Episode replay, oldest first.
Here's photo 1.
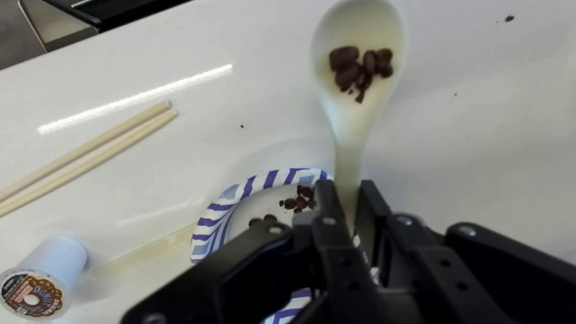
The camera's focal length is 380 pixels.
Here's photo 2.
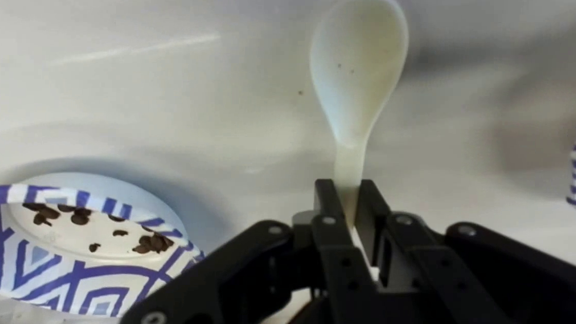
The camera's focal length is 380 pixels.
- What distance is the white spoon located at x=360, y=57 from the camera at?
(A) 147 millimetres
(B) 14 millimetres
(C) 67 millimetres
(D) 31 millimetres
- A
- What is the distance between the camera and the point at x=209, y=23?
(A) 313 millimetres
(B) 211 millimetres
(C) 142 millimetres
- C
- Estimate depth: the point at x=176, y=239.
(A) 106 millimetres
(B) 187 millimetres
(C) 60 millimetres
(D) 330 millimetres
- B
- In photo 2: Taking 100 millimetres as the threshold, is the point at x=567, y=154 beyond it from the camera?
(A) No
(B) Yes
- B
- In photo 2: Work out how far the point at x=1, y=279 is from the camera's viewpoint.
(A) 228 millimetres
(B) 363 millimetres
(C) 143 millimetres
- A
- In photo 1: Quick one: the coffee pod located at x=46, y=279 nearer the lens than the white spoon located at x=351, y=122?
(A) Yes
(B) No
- B
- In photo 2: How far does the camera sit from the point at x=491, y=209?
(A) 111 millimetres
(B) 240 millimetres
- B
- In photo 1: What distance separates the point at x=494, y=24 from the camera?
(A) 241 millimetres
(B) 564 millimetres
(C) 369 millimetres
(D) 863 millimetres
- A
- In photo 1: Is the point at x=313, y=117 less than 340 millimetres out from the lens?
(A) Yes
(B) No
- A
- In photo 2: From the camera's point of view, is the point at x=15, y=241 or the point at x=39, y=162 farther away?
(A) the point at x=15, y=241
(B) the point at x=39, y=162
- A
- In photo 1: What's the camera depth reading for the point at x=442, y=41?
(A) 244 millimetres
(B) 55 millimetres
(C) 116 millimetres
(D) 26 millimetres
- A
